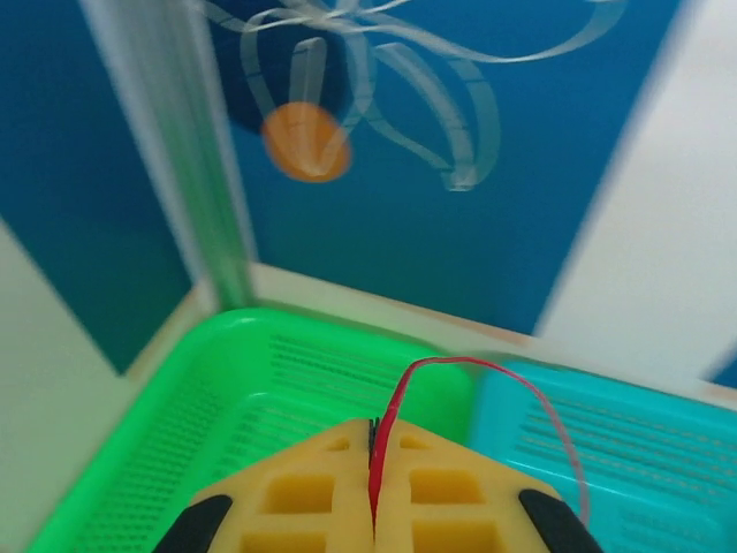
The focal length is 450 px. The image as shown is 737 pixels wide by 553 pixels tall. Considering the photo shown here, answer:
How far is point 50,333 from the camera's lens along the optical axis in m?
0.26

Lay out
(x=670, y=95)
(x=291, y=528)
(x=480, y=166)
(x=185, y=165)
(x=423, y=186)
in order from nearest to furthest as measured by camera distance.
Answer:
1. (x=291, y=528)
2. (x=670, y=95)
3. (x=480, y=166)
4. (x=423, y=186)
5. (x=185, y=165)

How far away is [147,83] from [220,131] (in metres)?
0.05

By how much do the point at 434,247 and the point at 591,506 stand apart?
0.27m

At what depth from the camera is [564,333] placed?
0.35 meters

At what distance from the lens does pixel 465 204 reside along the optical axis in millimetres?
295

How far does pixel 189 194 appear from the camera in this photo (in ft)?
1.10

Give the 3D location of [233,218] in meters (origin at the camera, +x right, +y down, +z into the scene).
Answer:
(-0.110, -0.047, 0.367)

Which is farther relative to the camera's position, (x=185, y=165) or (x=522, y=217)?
(x=185, y=165)

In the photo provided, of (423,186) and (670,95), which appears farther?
(423,186)

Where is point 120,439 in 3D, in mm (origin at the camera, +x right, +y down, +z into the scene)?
(-180, 118, 324)

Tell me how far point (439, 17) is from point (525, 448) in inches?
13.74

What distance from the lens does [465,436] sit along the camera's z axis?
333mm

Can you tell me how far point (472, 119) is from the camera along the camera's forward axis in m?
0.25

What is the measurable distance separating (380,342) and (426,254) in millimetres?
97

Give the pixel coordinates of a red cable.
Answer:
[449,358]

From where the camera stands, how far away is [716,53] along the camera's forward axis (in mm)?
197

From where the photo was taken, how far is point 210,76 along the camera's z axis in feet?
0.94
